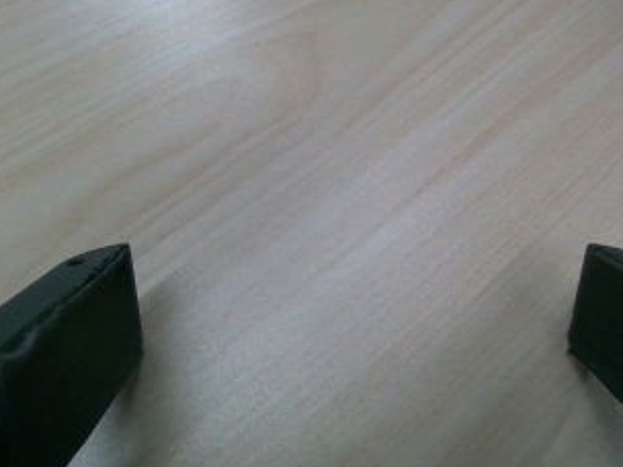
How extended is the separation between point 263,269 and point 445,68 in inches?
3.36

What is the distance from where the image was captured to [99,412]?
72mm

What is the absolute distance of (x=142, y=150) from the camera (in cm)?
12.3

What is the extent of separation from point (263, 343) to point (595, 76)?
0.128 meters

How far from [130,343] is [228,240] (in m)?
0.037

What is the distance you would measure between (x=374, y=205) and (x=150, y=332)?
0.063m

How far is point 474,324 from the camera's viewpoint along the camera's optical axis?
103 mm

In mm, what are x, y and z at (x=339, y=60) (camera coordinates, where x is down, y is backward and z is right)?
(-54, -139, 9)

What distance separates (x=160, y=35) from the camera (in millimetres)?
143

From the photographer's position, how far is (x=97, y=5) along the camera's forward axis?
150 mm

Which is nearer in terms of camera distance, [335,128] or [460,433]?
[460,433]

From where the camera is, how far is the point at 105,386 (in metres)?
0.073

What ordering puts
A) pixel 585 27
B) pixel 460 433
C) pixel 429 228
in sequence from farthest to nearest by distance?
pixel 585 27, pixel 429 228, pixel 460 433

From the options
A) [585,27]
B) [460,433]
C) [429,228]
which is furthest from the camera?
[585,27]

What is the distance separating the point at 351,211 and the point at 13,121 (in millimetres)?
101

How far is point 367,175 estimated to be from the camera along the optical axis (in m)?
0.120

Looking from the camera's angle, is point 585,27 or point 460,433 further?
point 585,27

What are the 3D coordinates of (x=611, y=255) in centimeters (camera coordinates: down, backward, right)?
(0.4, -7.6, 5.2)

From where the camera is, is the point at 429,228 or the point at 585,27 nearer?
the point at 429,228

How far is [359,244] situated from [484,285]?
0.032m

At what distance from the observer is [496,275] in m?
0.108

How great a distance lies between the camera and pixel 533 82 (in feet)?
0.444

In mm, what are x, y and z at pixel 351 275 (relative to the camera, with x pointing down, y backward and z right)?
(10, -108, 10)
